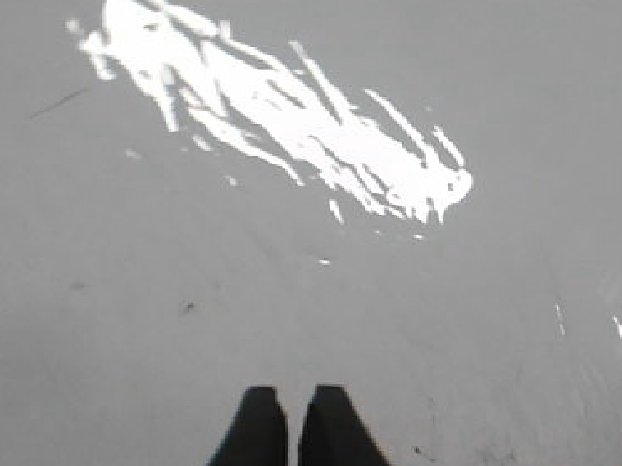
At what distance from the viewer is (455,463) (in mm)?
278

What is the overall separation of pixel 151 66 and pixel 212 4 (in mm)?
28

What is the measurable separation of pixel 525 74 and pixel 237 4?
11.8 centimetres

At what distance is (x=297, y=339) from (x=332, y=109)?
0.074 meters

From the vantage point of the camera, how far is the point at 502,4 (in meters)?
0.304

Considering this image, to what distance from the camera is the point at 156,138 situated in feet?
0.769

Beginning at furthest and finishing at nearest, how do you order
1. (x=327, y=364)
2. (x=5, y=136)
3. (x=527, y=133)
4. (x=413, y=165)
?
(x=527, y=133)
(x=413, y=165)
(x=327, y=364)
(x=5, y=136)

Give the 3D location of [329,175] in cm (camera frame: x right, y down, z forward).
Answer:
(0.6, -1.8, 26.3)

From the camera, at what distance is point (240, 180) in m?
0.247

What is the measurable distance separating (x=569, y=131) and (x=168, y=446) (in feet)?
0.625

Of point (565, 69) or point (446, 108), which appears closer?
point (446, 108)

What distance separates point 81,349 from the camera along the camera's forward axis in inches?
8.61

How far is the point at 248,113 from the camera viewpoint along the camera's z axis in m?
0.250

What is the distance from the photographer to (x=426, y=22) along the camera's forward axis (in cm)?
28.6

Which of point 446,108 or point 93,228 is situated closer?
point 93,228

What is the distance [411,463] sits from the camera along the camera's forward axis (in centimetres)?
26.9

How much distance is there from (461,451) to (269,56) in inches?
5.71

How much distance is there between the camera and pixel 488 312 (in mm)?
291

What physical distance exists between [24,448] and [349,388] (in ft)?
0.322

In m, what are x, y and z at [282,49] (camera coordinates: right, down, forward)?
(-0.009, -0.058, 0.257)

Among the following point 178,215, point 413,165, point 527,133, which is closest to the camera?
point 178,215

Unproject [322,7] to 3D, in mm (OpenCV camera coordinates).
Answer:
(4, -73, 265)
